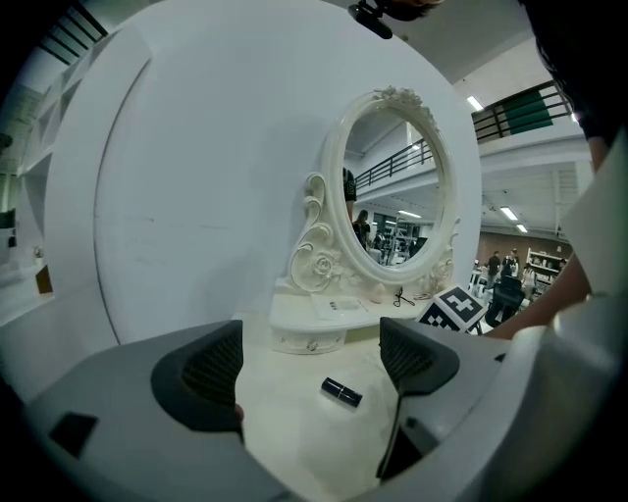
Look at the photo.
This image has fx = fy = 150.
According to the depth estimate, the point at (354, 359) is 30.9 centimeters from the camera.
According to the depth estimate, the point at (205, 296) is 40.9 centimeters from the camera.
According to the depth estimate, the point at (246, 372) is 24.3 centimeters from the camera.
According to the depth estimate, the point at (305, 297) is 40.8 centimeters from the camera.
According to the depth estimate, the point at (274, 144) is 36.8 centimeters from the camera.
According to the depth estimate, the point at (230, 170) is 36.0 centimeters from the camera.
